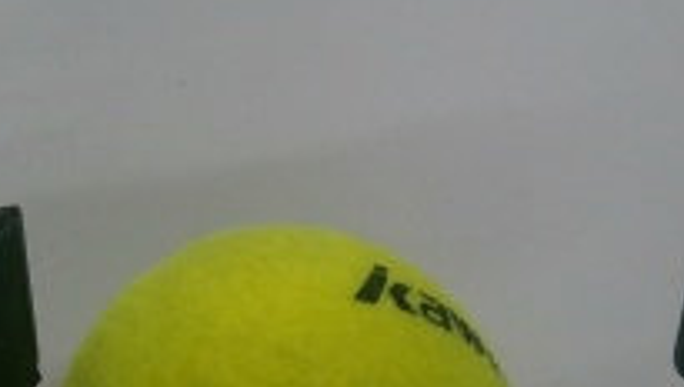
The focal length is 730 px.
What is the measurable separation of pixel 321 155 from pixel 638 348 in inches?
3.37

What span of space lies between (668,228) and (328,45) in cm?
9.6

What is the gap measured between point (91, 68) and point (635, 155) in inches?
5.41

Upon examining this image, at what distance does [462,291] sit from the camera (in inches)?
6.50

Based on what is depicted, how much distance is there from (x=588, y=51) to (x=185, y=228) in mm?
121

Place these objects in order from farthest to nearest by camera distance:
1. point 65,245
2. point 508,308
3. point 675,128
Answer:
point 675,128
point 508,308
point 65,245

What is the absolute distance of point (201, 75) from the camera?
0.561 feet

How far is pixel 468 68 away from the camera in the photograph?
0.19 meters

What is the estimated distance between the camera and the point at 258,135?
168 mm

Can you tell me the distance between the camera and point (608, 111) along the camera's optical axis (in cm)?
19.8

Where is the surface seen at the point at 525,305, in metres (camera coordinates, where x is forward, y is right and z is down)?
(0.168, 0.041, 0.026)

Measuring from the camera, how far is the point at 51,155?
15.3cm

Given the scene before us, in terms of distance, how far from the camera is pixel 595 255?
0.18 meters

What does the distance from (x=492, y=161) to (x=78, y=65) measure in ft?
0.33

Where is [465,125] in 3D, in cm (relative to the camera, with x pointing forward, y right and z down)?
(18.4, 3.0, -1.7)

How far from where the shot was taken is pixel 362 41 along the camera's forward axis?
18.7 centimetres

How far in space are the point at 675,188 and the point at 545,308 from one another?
2.08 inches

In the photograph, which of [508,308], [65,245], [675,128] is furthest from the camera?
[675,128]

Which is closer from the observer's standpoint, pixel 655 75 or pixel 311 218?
pixel 311 218

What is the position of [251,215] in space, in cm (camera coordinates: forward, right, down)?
(16.0, -2.0, 0.5)

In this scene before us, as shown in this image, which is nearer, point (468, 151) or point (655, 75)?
point (468, 151)

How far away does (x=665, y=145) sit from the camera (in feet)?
0.65
